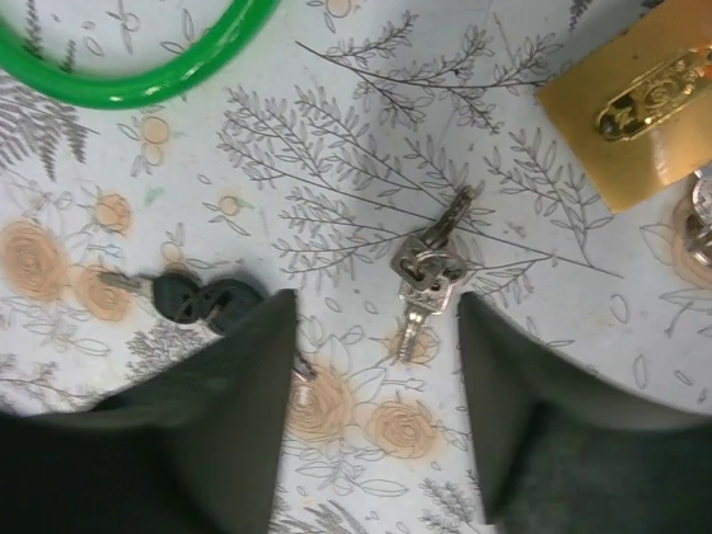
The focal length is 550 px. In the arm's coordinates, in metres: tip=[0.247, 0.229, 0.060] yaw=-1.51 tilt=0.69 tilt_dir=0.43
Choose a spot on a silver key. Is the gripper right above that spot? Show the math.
Silver key: at (425, 301)
Where the gripper would land: (421, 250)
Error right in the image ≈ 0.002 m
Error up in the image ≈ -0.020 m
Image right, in the arm's axes = (cos(yaw), sin(yaw)) = (cos(-1.51), sin(-1.51)) = (0.061, -0.998)
Image up, in the arm's axes = (-sin(yaw), cos(yaw)) = (0.998, 0.061)
Move = error right × image right + error up × image up = 0.002 × (0.061, -0.998) + (-0.020) × (0.998, 0.061) = (-0.020, -0.003) m
Goal = tip + move = (0.247, 0.229) + (-0.020, -0.003) = (0.227, 0.226) m
Length of the move = √((-0.020)² + (-0.003)²) = 0.02022 m
Lined up (within 0.02 m)? 0.02022 ≥ 0.02, so no
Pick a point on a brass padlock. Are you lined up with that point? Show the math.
Brass padlock: at (679, 89)
Where the gripper would land: (421, 250)
Error right in the image ≈ 0.077 m
Error up in the image ≈ 0.055 m
Image right, in the arm's axes = (cos(yaw), sin(yaw)) = (cos(-1.51), sin(-1.51)) = (0.061, -0.998)
Image up, in the arm's axes = (-sin(yaw), cos(yaw)) = (0.998, 0.061)
Move = error right × image right + error up × image up = 0.077 × (0.061, -0.998) + 0.055 × (0.998, 0.061) = (0.060, -0.073) m
Goal = tip + move = (0.247, 0.229) + (0.060, -0.073) = (0.307, 0.156) m
Length of the move = √(0.060² + (-0.073)²) = 0.094 m
Lined up (within 0.02 m)? 0.094 ≥ 0.02, so no
